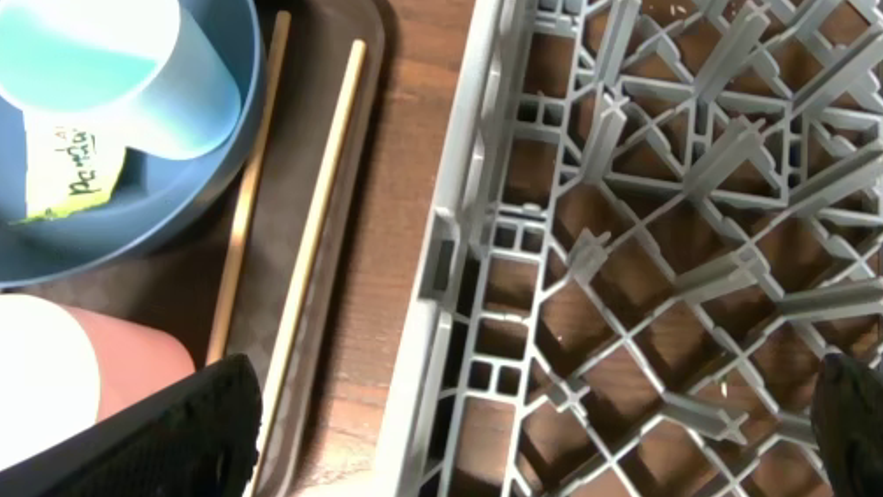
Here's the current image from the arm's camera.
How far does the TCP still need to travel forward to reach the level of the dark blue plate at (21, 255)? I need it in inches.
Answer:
About 6.3in, forward only.
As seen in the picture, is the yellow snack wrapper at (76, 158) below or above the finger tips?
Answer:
In the picture, the yellow snack wrapper at (76, 158) is above the finger tips.
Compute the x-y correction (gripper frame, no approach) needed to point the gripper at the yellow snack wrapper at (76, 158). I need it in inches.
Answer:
Go 9.1in to the left and 1.3in down.
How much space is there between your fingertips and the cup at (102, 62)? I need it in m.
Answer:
0.277m, roughly.
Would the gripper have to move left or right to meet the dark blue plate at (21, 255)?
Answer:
Looks like left.
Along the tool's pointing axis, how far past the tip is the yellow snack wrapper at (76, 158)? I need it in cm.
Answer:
About 19.7cm.
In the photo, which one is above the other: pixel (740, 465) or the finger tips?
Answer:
In the photo, the finger tips are above pixel (740, 465).
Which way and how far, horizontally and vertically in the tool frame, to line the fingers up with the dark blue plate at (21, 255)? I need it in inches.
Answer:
It's 9.5in to the left and 2.7in down in the gripper's frame.
